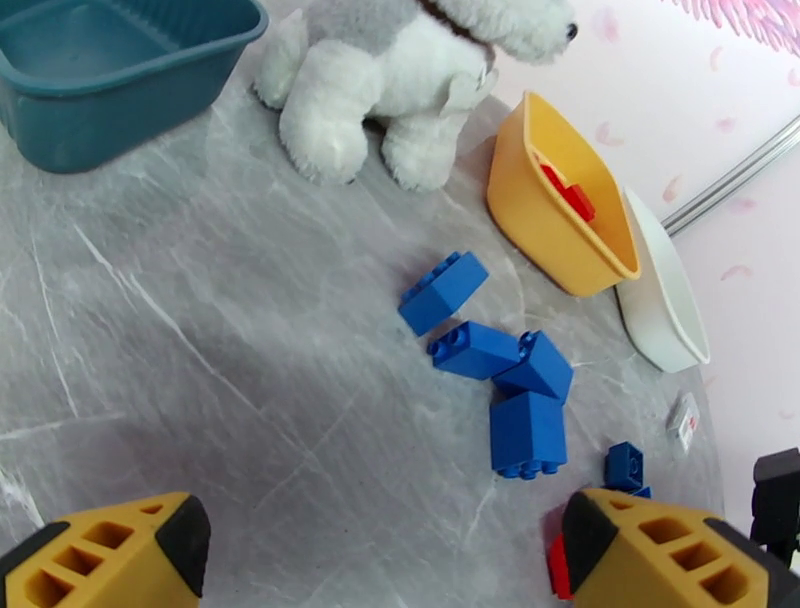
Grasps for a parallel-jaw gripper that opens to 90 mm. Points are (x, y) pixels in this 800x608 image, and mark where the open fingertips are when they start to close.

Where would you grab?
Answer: [[407, 265], [458, 327]]

